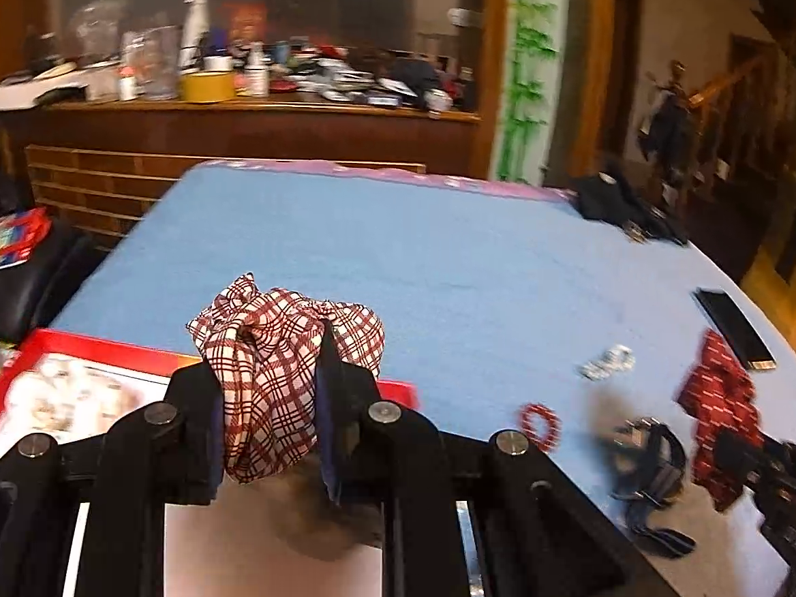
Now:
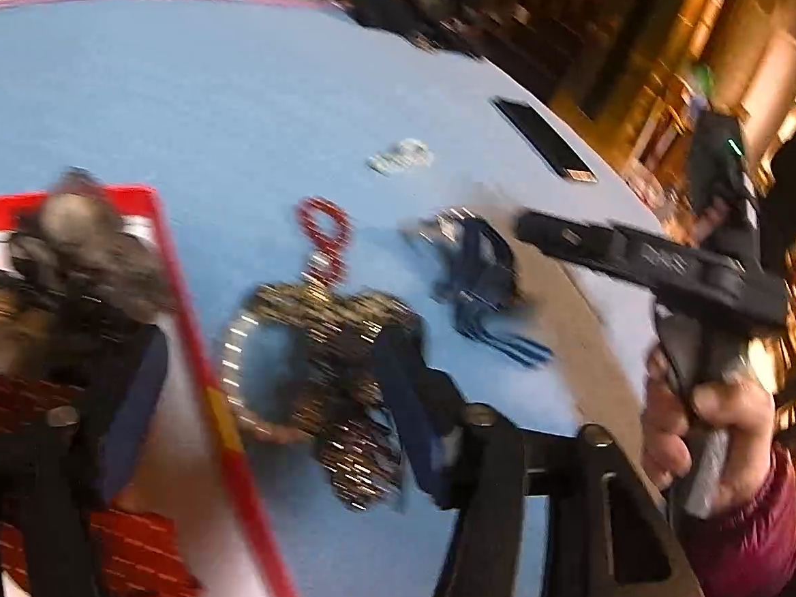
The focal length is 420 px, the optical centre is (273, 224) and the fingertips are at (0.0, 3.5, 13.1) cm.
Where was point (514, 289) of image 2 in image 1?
[679, 488]
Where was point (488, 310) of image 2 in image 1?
[653, 507]
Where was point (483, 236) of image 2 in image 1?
[664, 440]
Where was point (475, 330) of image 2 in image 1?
[638, 525]
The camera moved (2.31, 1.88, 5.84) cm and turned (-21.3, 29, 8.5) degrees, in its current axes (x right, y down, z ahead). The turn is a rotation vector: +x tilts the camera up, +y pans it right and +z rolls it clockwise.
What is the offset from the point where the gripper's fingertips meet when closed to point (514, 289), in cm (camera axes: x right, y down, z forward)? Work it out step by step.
Match in image 1: (679, 488)
Lens distortion: too large to triangulate
Depth by eye: about 23.3 cm
Right of the camera: about 15.3 cm
Down from the camera: about 4.2 cm
From the fingertips = (right, down, depth) - fingertips = (15.3, 4.2, 23.3) - (0.0, 3.5, 13.1) = (15.3, 0.7, 10.2) cm
Would the fingertips close on that exact spot? no
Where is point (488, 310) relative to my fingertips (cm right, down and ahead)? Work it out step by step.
Match in image 1: (653, 507)
Lens distortion: too large to triangulate
Depth by eye: about 22.2 cm
Right of the camera: about 12.8 cm
Down from the camera: about 5.1 cm
From the fingertips = (right, down, depth) - fingertips = (12.8, 5.1, 22.2) - (0.0, 3.5, 13.1) = (12.8, 1.6, 9.1) cm
Would the fingertips close on that exact spot? no
